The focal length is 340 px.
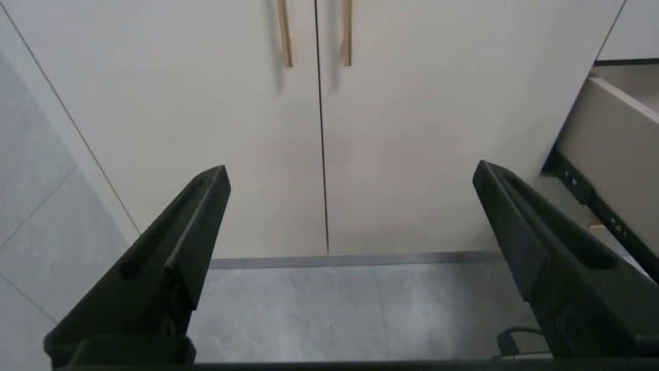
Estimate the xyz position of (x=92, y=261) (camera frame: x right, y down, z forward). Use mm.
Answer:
(-441, 129, 604)

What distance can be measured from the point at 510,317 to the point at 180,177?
75.6 centimetres

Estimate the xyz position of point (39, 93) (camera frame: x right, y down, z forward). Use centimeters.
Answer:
(-43.7, -14.7, 48.7)

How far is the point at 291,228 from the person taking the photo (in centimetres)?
69.9

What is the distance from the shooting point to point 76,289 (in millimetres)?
568

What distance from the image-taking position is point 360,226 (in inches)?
27.64

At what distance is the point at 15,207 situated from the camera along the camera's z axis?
46.4 centimetres

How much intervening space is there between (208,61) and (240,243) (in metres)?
0.39

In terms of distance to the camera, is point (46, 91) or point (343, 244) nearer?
point (46, 91)

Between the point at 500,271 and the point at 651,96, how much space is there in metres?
0.47

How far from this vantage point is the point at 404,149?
576 mm

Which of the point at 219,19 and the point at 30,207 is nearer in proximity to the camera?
the point at 219,19

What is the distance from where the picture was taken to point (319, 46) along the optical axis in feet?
1.51

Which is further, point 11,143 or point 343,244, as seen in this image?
point 343,244

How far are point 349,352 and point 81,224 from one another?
57.1cm

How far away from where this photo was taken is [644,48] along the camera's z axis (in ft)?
1.55

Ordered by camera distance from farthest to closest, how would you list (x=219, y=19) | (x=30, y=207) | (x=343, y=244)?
1. (x=343, y=244)
2. (x=30, y=207)
3. (x=219, y=19)

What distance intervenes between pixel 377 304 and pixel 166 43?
2.157 feet

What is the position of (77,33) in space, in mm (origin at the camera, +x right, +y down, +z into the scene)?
(-340, -212, 435)

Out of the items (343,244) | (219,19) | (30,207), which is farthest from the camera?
(343,244)

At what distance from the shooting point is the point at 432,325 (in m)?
0.73

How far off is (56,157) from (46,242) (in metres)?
0.14

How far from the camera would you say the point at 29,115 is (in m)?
0.48
